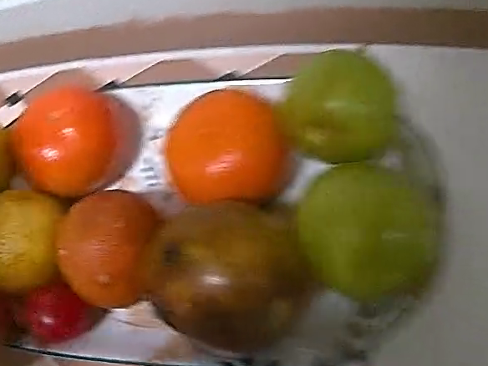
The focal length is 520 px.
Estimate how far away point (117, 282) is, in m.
0.216
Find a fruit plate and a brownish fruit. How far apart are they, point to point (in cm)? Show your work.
Fruit plate: pixel (335, 336), depth ≈ 22.2 cm
Brownish fruit: pixel (228, 279), depth ≈ 18.8 cm
Difference across the image ≈ 5.3 cm
Depth difference = 22.2 - 18.8 = 3.4 cm
Total distance = sqrt(difference across the image^2 + depth difference^2) = sqrt(5.3^2 + 3.4^2) = 6.3 cm
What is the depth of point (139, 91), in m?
0.289
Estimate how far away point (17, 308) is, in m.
0.230
